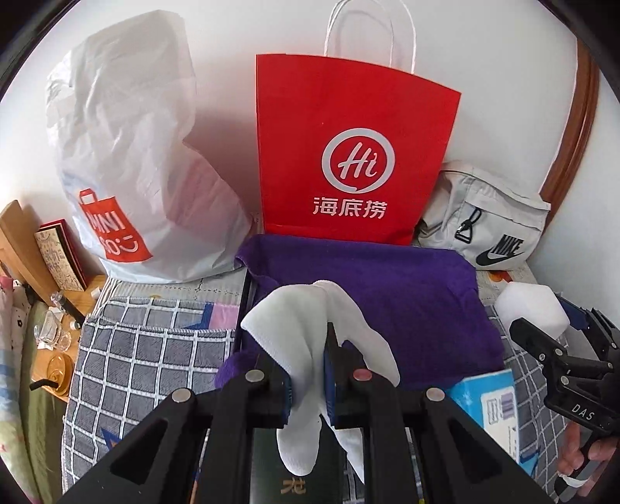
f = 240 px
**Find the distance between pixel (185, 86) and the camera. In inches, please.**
Roughly 5.8 in.

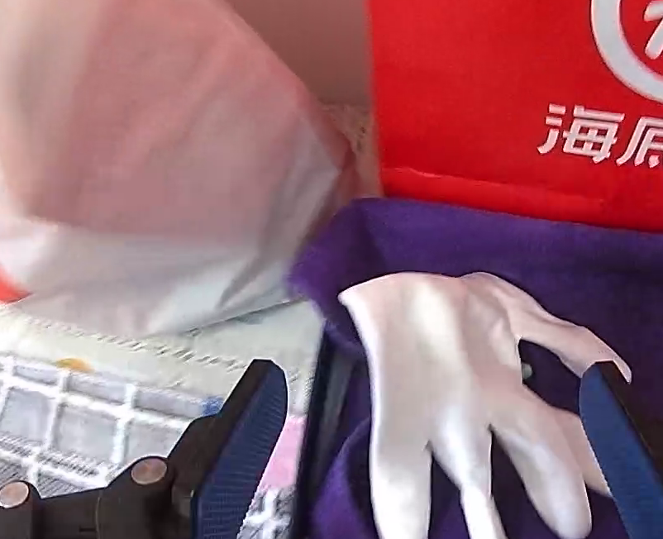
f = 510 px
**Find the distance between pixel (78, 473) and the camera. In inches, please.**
Roughly 8.4 in.

